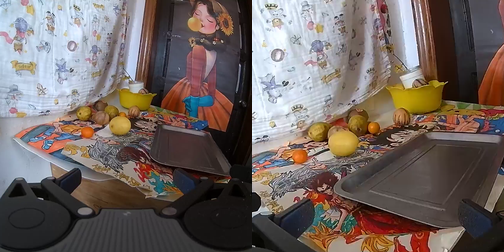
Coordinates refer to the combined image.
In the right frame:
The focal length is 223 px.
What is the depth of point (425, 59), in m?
0.837
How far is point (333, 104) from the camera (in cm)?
62.9
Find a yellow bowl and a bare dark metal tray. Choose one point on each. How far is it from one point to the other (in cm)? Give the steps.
Yellow bowl: pixel (416, 98), depth ≈ 70.2 cm
Bare dark metal tray: pixel (428, 177), depth ≈ 32.9 cm
Offset across the image ≈ 20.5 cm
Depth offset = 70.2 − 32.9 = 37.3 cm
Total distance = √(offset across the image² + depth offset²) = √(20.5² + 37.3²) = 42.6 cm
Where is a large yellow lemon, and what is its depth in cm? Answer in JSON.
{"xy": [343, 143], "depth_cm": 43.8}
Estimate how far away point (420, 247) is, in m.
0.164
